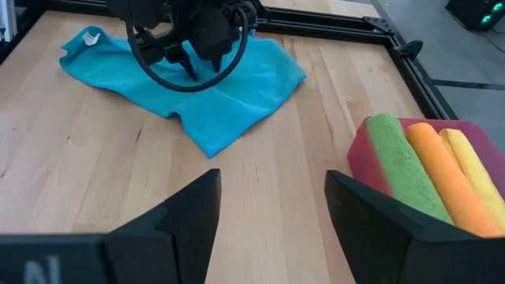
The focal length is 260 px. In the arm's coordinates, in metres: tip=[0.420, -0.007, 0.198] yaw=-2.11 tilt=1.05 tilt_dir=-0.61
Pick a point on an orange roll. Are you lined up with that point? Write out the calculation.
Orange roll: at (472, 218)
Going straight down, the gripper lands at: (239, 281)
Offset right in the picture ≈ 0.256 m
Offset up in the picture ≈ 0.059 m
Picture right, in the arm's axes = (cos(yaw), sin(yaw)) = (cos(-2.11), sin(-2.11)) = (-0.513, -0.858)
Picture up, in the arm's axes = (-sin(yaw), cos(yaw)) = (0.858, -0.513)
Move = offset right × picture right + offset up × picture up = 0.256 × (-0.513, -0.858) + 0.059 × (0.858, -0.513) = (-0.081, -0.250) m
New position = tip + move = (0.420, -0.007) + (-0.081, -0.250) = (0.339, -0.257) m
Distance to move = √((-0.081)² + (-0.250)²) = 0.263 m
Lined up (within 0.02 m)? 0.263 ≥ 0.02, so no
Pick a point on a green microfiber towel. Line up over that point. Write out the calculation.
Green microfiber towel: at (413, 188)
Going straight down, the gripper lands at: (239, 281)
Offset right in the picture ≈ 0.187 m
Offset up in the picture ≈ 0.084 m
Picture right, in the arm's axes = (cos(yaw), sin(yaw)) = (cos(-2.11), sin(-2.11)) = (-0.513, -0.858)
Picture up, in the arm's axes = (-sin(yaw), cos(yaw)) = (0.858, -0.513)
Move = offset right × picture right + offset up × picture up = 0.187 × (-0.513, -0.858) + 0.084 × (0.858, -0.513) = (-0.024, -0.204) m
New position = tip + move = (0.420, -0.007) + (-0.024, -0.204) = (0.396, -0.211) m
Distance to move = √((-0.024)² + (-0.204)²) = 0.205 m
Lined up before the move (within 0.02 m)? 0.205 ≥ 0.02, so no
